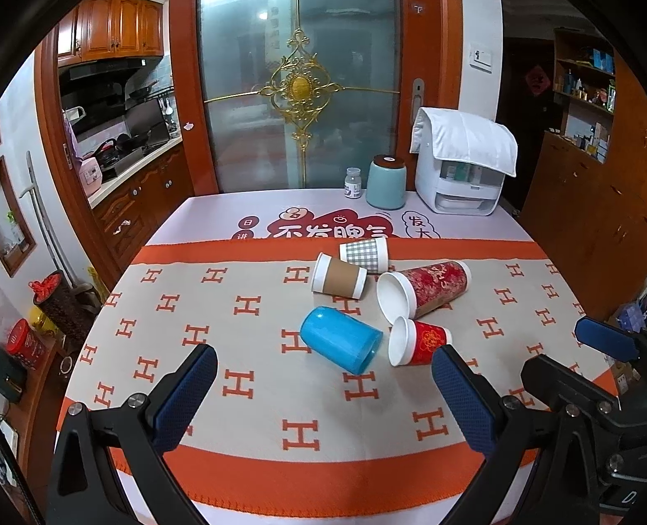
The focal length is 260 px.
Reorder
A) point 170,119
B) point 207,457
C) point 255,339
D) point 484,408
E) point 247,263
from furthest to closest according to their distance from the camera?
point 170,119 → point 247,263 → point 255,339 → point 207,457 → point 484,408

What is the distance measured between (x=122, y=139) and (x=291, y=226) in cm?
211.1

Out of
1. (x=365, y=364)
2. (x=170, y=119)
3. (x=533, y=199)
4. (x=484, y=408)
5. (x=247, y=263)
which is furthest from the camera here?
(x=170, y=119)

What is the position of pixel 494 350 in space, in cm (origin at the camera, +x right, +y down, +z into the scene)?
(29.6, 14.8, 35.1)

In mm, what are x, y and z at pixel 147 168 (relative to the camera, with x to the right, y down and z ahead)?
(-1257, -693, 1439)

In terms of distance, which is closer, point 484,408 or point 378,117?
point 484,408

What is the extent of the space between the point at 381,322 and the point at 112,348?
0.512 metres

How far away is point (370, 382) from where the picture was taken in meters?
0.330

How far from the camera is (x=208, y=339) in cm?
38.3

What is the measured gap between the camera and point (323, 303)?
1.458 feet

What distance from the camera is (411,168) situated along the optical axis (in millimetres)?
771

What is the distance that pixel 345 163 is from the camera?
812 millimetres

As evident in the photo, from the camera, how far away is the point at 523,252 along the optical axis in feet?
1.842

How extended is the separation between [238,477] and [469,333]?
0.423 meters

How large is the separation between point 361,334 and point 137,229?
1.685 metres

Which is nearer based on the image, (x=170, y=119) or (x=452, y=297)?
(x=452, y=297)

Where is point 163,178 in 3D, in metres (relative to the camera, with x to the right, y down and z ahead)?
(-1.248, -0.680, 1.652)

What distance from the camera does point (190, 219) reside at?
687 mm

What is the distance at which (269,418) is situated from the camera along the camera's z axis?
28.8 centimetres

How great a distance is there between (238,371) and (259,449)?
0.405ft

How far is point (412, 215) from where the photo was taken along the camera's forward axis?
68.3 cm

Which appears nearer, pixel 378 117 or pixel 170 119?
pixel 378 117

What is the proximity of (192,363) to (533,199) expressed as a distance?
2590 millimetres
